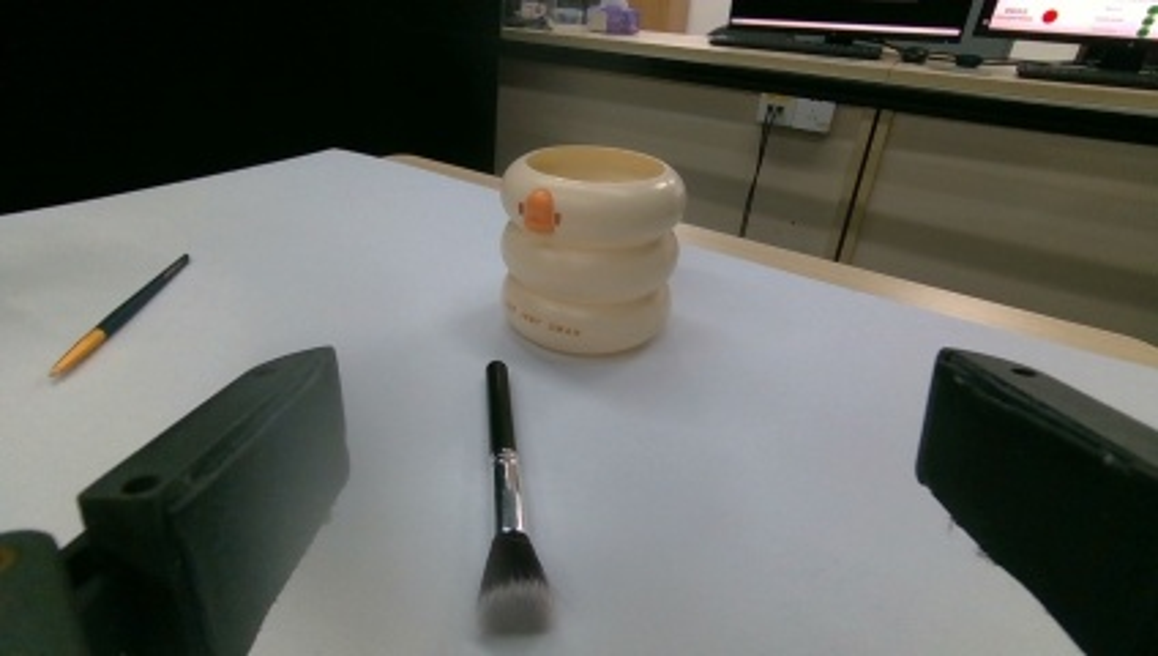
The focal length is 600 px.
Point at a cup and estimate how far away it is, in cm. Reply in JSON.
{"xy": [594, 198], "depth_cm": 29.0}
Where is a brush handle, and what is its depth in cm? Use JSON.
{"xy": [503, 457], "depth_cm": 24.9}
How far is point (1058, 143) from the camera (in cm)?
118.6
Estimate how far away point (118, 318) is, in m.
0.337
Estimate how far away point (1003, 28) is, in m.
1.398
